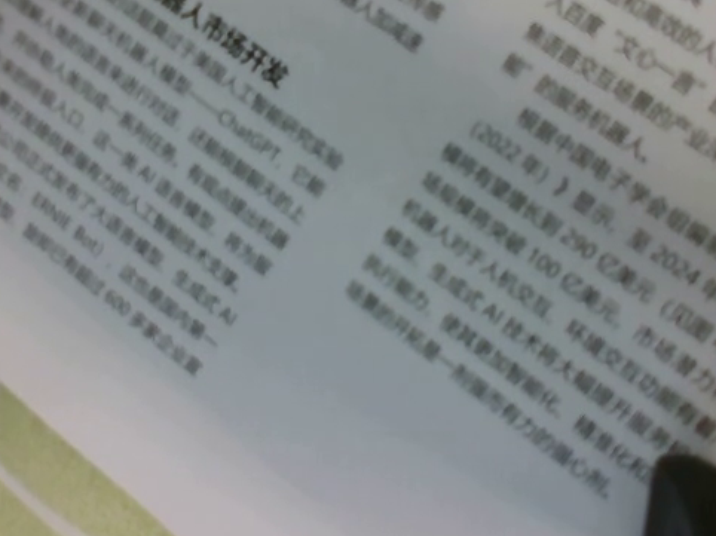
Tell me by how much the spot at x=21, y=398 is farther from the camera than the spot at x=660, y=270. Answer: approx. 0.038 metres
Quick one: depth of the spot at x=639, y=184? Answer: approx. 0.125 metres
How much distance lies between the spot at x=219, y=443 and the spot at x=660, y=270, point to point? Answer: approx. 0.075 metres
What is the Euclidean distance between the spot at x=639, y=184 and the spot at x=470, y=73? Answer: approx. 0.029 metres
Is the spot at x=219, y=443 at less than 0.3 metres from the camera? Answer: yes
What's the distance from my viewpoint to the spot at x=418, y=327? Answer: approx. 0.136 metres
